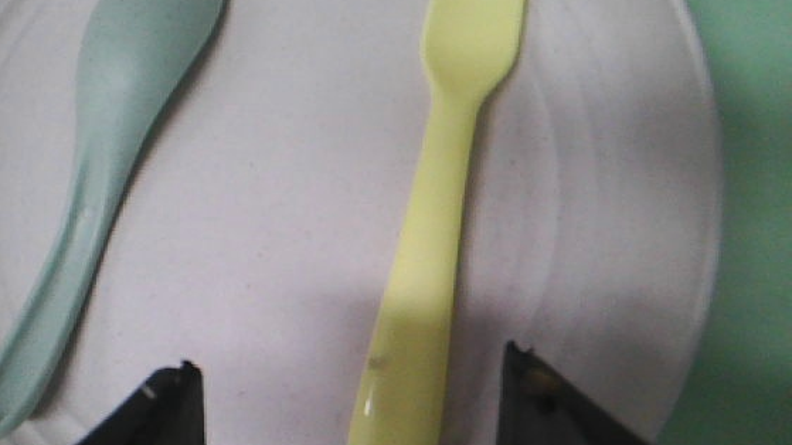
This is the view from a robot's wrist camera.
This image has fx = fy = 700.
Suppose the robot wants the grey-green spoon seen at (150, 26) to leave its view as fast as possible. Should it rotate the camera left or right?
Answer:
Right
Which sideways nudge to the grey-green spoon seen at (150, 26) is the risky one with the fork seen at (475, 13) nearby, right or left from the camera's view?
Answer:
Right
